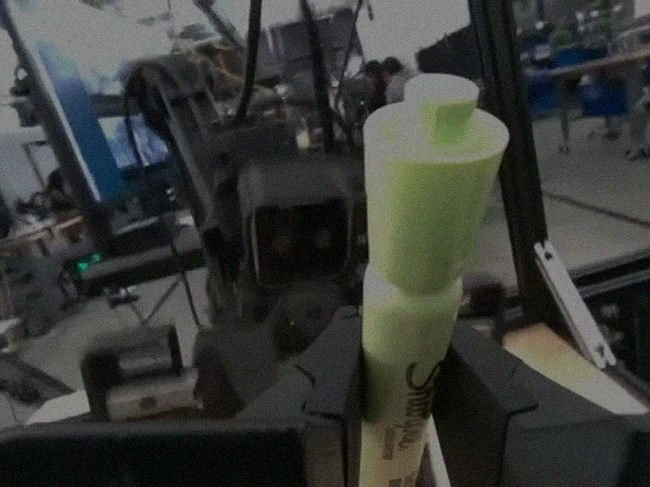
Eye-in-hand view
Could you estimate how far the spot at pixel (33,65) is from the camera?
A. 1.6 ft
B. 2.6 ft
B. 2.6 ft
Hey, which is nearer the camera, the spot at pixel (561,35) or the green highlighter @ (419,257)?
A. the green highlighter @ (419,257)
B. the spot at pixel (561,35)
A. the green highlighter @ (419,257)
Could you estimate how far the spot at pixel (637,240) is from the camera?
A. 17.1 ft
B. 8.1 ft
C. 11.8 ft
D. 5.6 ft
B. 8.1 ft
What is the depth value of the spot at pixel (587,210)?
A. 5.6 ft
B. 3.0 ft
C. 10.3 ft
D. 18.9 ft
C. 10.3 ft
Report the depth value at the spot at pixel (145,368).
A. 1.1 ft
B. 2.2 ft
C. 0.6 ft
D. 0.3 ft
C. 0.6 ft
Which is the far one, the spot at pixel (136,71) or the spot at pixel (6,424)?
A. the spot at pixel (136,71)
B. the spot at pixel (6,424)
B. the spot at pixel (6,424)
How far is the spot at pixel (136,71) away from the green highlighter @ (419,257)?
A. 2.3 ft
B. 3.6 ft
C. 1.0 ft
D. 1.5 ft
D. 1.5 ft
